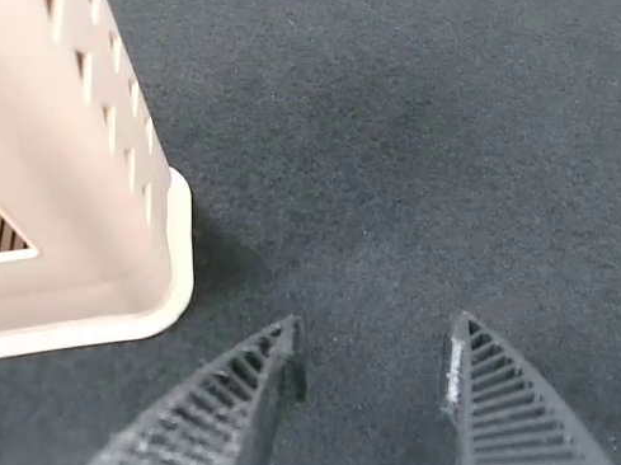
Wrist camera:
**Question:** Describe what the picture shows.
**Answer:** Two ribbed gripper fingers reach over a dark grey surface, with part of a pale pinkish-white plastic basket with slots at the left.

**Question:** From where this photo was taken, how far away is the basket at (56, 137)? A rough figure will do.
**Answer:** roughly 115 mm

**Question:** The basket at (56, 137) and the surface at (509, 206): distance? A rough figure will do.
**Answer:** roughly 146 mm

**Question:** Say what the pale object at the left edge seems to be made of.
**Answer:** Plastic

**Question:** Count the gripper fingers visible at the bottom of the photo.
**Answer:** There are two gripper fingers.

**Question:** Find which of the surface at (220, 383) and the surface at (509, 206) lies farther from the camera.
**Answer:** the surface at (509, 206)

**Question:** Compute the depth of the surface at (154, 290) in camera coordinates. A rough figure will do.
**Answer:** roughly 171 mm

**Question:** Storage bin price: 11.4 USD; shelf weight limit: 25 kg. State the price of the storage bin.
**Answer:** The storage bin costs 11.4 USD.

